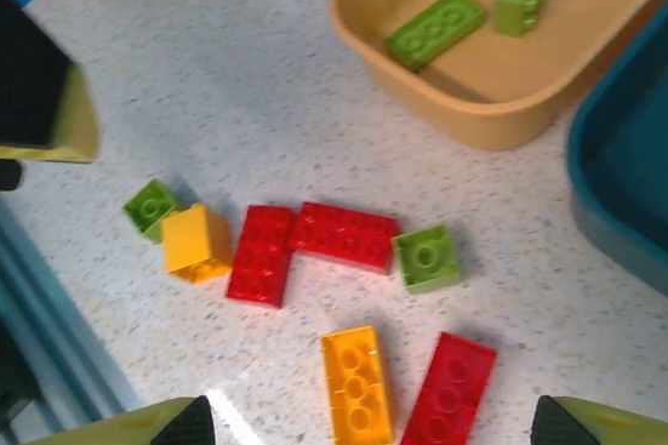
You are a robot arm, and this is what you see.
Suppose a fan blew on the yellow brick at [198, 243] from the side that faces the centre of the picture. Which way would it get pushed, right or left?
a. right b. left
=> b
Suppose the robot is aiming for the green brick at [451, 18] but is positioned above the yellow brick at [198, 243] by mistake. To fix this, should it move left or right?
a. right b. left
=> a
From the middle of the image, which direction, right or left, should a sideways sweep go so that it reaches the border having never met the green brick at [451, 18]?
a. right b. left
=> b
